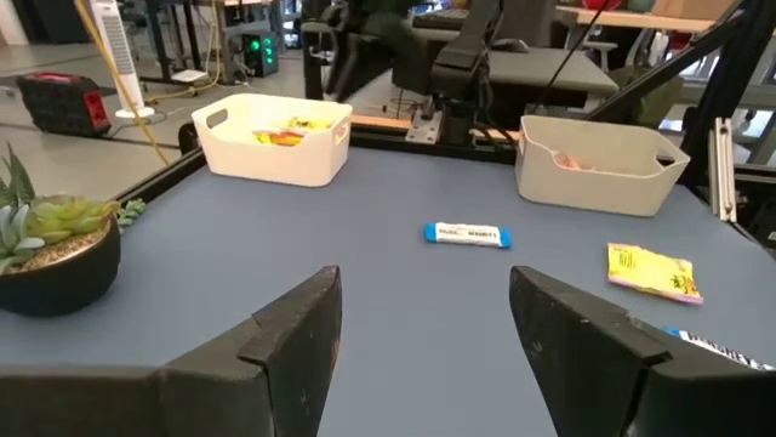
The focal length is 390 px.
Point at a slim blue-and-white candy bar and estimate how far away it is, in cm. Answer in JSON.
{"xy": [443, 232], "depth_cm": 43.5}
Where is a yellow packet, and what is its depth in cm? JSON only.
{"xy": [648, 272], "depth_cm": 38.5}
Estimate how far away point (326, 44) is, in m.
1.02
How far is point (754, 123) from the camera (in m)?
2.26
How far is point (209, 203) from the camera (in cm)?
48.0
